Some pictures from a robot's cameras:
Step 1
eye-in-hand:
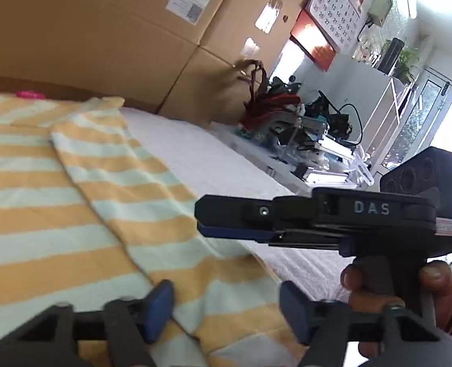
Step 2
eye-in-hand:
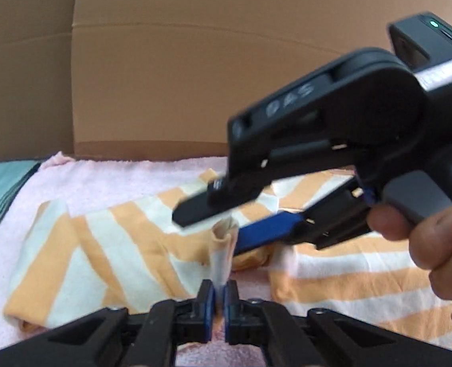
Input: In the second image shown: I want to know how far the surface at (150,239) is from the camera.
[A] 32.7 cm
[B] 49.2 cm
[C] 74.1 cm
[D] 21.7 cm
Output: D
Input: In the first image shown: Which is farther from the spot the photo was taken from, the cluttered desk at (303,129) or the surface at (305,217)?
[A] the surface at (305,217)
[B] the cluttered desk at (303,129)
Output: B
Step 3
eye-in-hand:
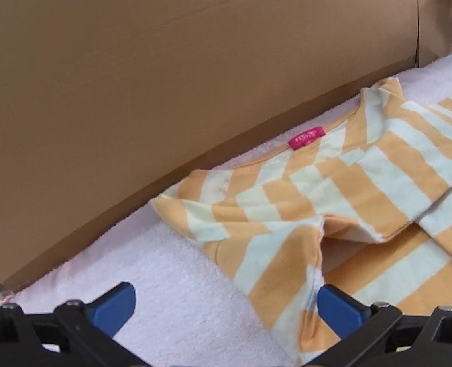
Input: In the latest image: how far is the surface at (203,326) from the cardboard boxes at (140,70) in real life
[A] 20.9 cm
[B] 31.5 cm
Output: A
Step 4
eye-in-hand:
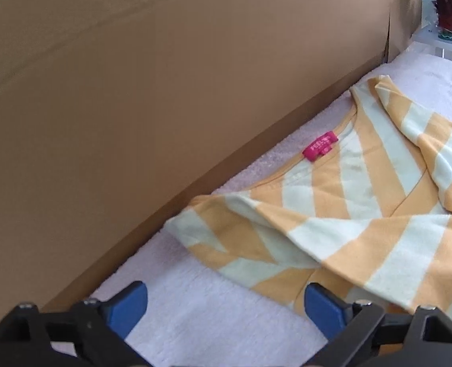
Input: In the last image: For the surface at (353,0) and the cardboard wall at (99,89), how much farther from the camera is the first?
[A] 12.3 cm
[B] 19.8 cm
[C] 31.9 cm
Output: A
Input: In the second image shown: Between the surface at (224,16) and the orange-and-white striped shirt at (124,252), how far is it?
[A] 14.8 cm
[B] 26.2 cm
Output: B
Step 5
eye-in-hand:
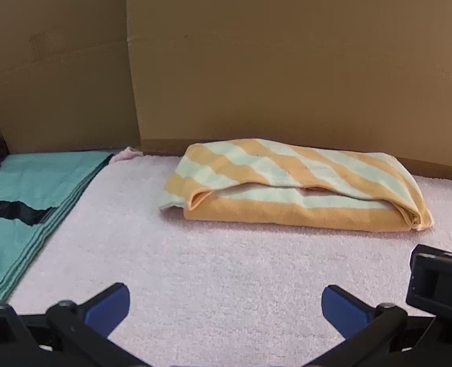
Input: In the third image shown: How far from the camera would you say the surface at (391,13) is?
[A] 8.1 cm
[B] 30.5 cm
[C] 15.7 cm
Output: B
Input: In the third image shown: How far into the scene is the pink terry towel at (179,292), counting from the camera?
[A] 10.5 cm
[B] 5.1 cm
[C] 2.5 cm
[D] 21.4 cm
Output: D
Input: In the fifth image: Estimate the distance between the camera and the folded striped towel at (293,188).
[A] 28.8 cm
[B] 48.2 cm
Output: A
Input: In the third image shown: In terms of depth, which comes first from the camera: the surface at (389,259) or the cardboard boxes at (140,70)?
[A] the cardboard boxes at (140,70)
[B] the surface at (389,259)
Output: B
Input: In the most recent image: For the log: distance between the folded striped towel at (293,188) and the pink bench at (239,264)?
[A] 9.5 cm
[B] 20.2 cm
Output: A
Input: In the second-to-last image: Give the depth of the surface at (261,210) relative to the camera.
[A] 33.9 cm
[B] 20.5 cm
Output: B
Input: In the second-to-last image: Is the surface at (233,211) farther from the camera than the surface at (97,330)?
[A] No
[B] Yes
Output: B
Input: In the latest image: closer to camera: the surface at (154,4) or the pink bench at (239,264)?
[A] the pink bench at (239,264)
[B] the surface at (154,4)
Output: A
